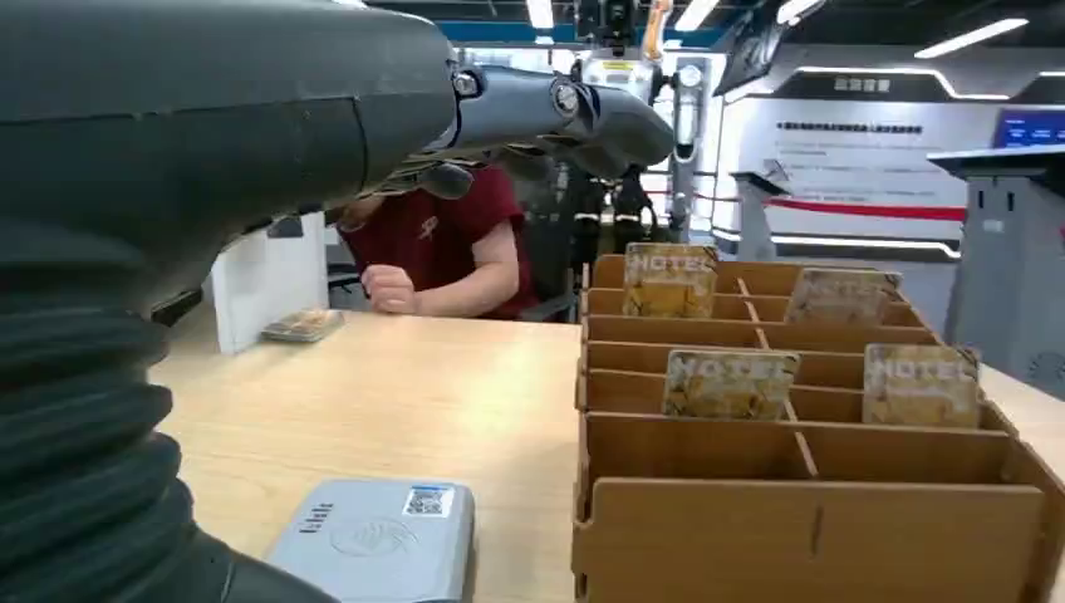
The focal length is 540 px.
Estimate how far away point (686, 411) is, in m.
0.25
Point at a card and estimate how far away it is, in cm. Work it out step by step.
Pixel: (671, 270)
Opposite edges: (624, 278), (714, 282)
Size in pixels = √((714 - 624)² + (282 - 278)²) = 90 px
Actual size ≈ 5.3 cm
Depth = focal length · actual size / size in pixels = 540 · 5.3 / 90 = 31.8 cm
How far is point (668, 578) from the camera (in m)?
0.23
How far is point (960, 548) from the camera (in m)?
0.23
